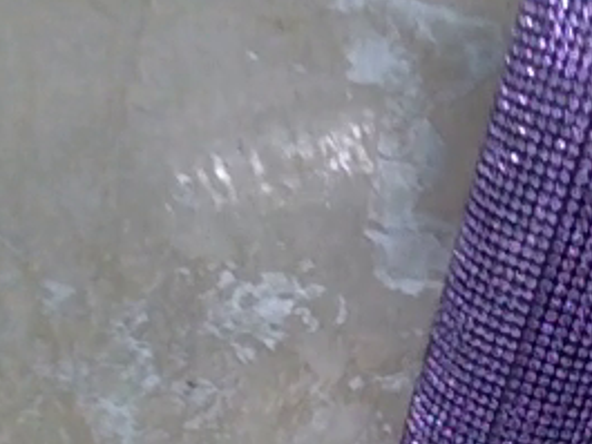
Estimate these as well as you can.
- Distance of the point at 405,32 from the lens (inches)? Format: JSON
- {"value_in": 7.3}
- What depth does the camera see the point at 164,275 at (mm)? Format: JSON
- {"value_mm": 207}
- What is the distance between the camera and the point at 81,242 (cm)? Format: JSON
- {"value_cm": 21.0}
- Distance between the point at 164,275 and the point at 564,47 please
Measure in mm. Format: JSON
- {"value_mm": 99}
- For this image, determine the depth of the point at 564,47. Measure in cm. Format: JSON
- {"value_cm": 14.1}
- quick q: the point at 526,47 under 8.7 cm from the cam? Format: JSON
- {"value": false}
